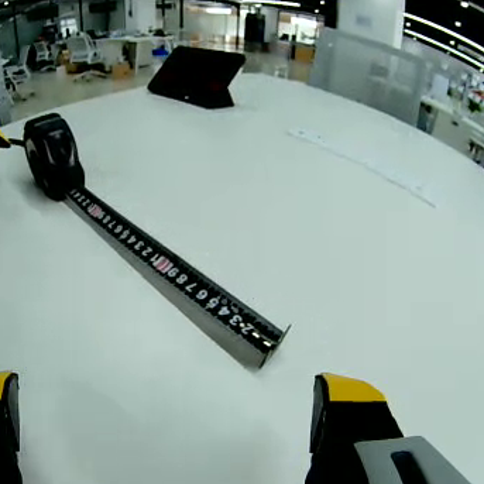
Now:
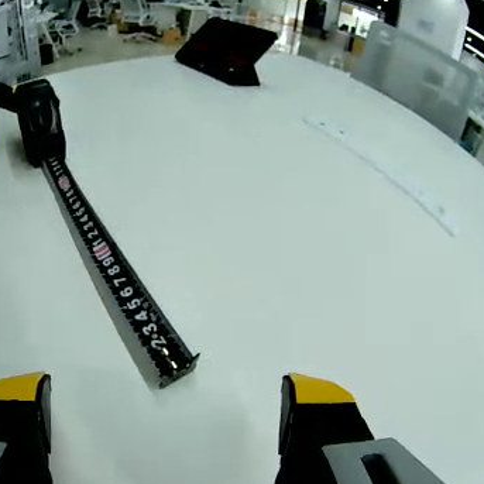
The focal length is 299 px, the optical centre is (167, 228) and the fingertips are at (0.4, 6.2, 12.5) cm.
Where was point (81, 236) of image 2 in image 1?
[135, 256]
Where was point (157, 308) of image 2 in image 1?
[236, 302]
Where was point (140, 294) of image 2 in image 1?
[216, 293]
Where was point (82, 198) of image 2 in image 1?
[123, 221]
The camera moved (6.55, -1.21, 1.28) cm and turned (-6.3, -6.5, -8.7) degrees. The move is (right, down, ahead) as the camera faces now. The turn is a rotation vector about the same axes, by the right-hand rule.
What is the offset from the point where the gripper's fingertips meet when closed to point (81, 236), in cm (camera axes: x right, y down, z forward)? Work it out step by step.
In image 1: (135, 256)
Lens distortion: small
With the camera's turn undone = (135, 256) rotated by (6.3, 6.5, 8.7) degrees = (168, 221)
Parallax in x = 168 − 81 = 87 px
Pixels from centre = 168 − 167 = 1 px
Depth = (focal length × move right − pixels from centre × move ahead) / parallax = (299 × 6.55 − 1 × 1.28) / 87 = (1958.45 − 1.28) / 87 = 1957.17 / 87 = 22.5 cm
Right of the camera ≈ -6.7 cm
Down from the camera ≈ 0.6 cm
From the fingertips = (right, down, depth) − fingertips = (-6.7, 0.6, 22.5) − (0.4, 6.2, 12.5) = (-7.1, -5.6, 10.0) cm
Between the fingers? no
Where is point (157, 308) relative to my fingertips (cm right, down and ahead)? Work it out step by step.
In image 1: (236, 302)
Lens distortion: small
With the camera's turn undone = (236, 302) rotated by (6.3, 6.5, 8.7) degrees = (261, 282)
Parallax in x = 261 − 157 = 104 px
Pixels from centre = 261 − 167 = 94 px
Depth = (focal length × move right − pixels from centre × move ahead) / parallax = (299 × 6.55 − 94 × 1.28) / 104 = (1958.45 − 120.32) / 104 = 1838.13 / 104 = 17.7 cm
Right of the camera ≈ -0.6 cm
Down from the camera ≈ 4.9 cm
From the fingertips = (right, down, depth) − fingertips = (-0.6, 4.9, 17.7) − (0.4, 6.2, 12.5) = (-1.0, -1.3, 5.2) cm
Between the fingers? no
